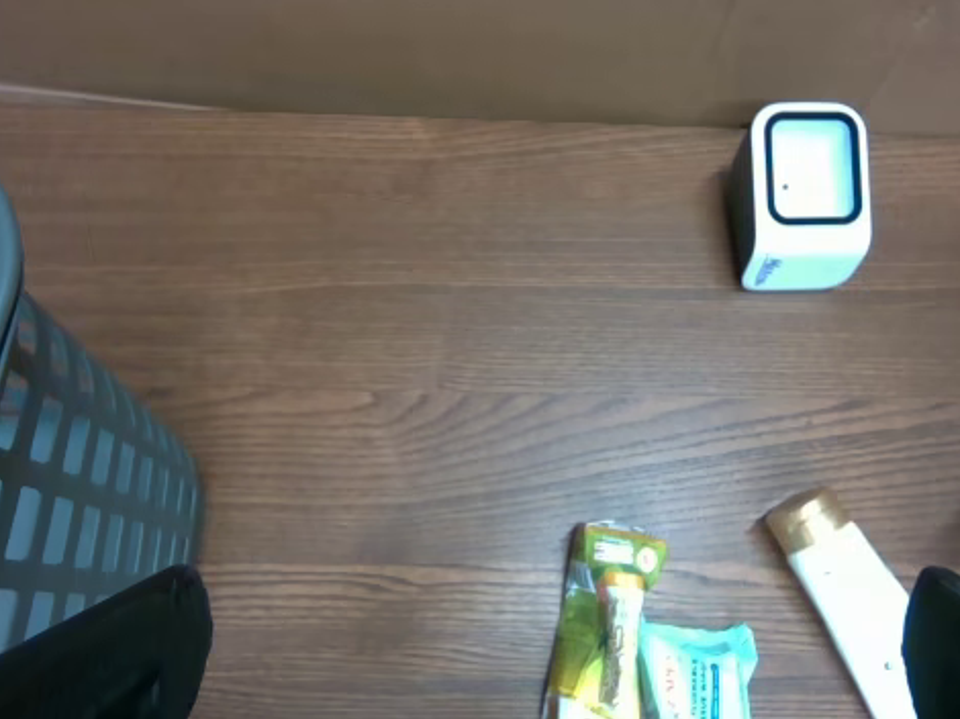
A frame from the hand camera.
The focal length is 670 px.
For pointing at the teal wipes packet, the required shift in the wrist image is down.
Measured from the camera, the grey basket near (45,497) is 10.1 in away.
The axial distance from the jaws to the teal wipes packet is 8.5 in.
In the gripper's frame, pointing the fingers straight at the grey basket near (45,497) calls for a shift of 7.7 in to the left and 3.3 in down.
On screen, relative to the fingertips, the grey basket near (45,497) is higher.
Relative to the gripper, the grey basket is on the left.
